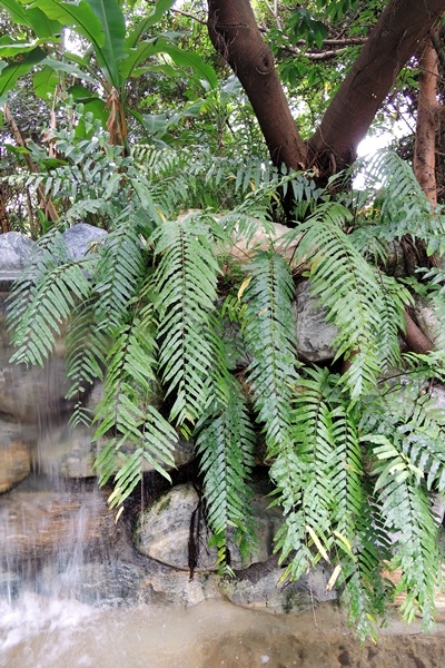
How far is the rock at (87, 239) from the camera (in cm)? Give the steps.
Opposite edges: (70, 256), (104, 230)
Physical span ≈ 20.3 cm
Span in pixels = √((104 − 70)² + (256 − 230)²) = 43 px
Focal length ≈ 460 px
Distance = focal length × physical span / span in pixels = 460 × 20.3 / 43 = 217.2 cm
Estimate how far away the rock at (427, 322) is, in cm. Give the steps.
Opposite edges: (417, 300), (438, 343)
Physical span ≈ 20.5 cm
Span in pixels = √((438 − 417)² + (343 − 300)²) = 48 px
Distance = focal length × physical span / span in pixels = 460 × 20.5 / 48 = 196.5 cm
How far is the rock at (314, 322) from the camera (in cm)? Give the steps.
Opposite edges: (306, 281), (308, 360)
Physical span ≈ 31.5 cm
Span in pixels = √((308 − 306)² + (360 − 281)²) = 79 px
Distance = focal length × physical span / span in pixels = 460 × 31.5 / 79 = 183.4 cm
